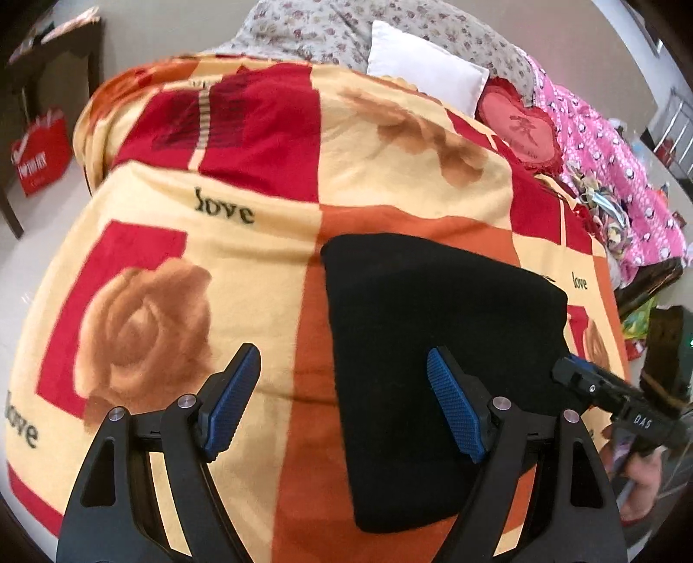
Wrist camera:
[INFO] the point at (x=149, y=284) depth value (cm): 14.4
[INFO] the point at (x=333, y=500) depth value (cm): 11.2
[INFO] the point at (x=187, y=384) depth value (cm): 12.4
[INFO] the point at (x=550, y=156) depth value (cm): 65.8
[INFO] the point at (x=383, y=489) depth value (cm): 8.7
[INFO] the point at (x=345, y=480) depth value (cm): 12.0
